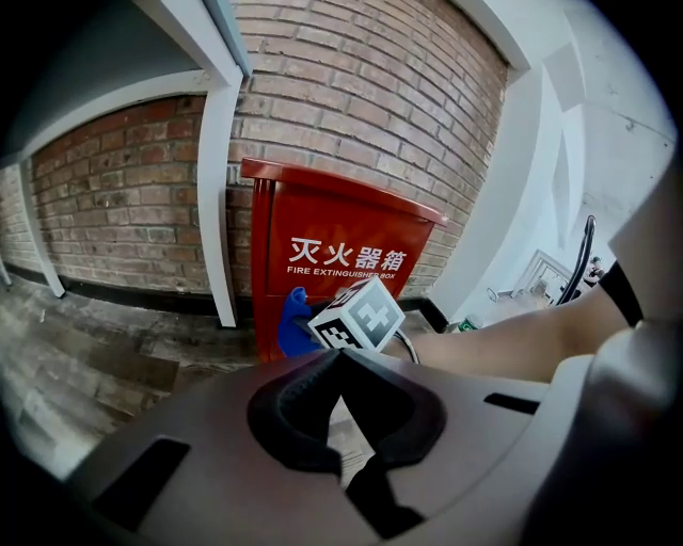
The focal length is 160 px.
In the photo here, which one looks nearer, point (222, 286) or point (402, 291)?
point (222, 286)

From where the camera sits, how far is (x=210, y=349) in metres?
0.420

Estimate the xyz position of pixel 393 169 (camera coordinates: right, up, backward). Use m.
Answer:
(0.158, 0.312, -0.431)

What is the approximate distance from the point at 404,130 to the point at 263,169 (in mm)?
456

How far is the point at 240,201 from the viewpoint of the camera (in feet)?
1.195

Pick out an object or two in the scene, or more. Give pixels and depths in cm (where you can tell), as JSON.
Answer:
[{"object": "brick wall", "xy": [352, 97]}, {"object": "white post", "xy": [219, 214], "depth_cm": 30.9}, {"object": "cloth", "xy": [290, 325], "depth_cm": 29.9}]

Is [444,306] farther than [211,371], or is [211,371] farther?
[444,306]

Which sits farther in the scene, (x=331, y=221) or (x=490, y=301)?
(x=490, y=301)

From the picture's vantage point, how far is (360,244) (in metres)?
0.271

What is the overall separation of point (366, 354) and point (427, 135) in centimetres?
62.5

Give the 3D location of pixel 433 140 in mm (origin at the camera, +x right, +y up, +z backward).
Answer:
(305, 433, -401)

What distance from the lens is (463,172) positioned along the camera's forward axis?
1.615 ft

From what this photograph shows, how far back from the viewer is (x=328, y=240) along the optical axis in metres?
0.252

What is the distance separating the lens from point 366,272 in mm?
313

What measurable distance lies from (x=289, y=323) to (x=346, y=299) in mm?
178

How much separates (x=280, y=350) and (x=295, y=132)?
21.91 inches

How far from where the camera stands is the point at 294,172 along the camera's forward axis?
0.580ft

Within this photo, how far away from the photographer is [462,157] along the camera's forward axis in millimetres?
455
